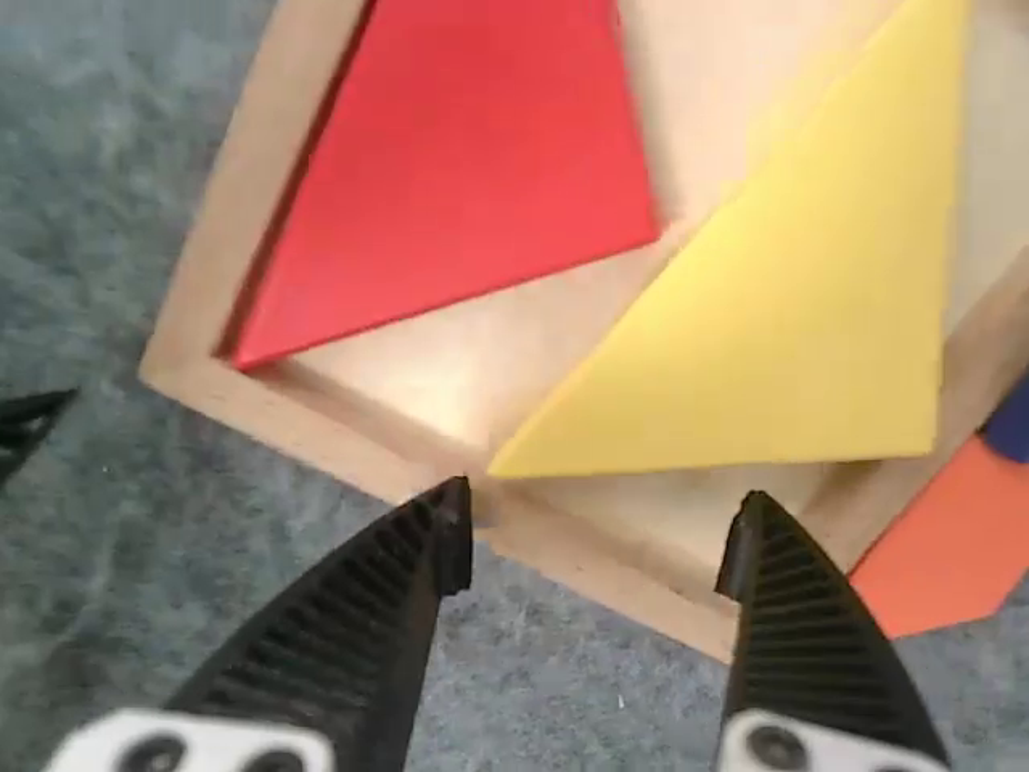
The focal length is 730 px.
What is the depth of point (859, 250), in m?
0.107
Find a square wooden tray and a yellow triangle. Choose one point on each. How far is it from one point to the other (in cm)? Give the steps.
Square wooden tray: at (317, 410), depth: about 12.0 cm
Yellow triangle: at (788, 322), depth: about 11.2 cm
Gap across the image: about 7.5 cm
Depth gap = 12.0 - 11.2 = 0.8 cm
Straight-line distance = sqrt(gap across the image^2 + depth gap^2) = sqrt(7.5^2 + 0.8^2) = 7.5 cm
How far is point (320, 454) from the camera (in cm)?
12.3
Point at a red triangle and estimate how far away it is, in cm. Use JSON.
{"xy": [468, 161], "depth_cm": 10.6}
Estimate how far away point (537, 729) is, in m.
0.156
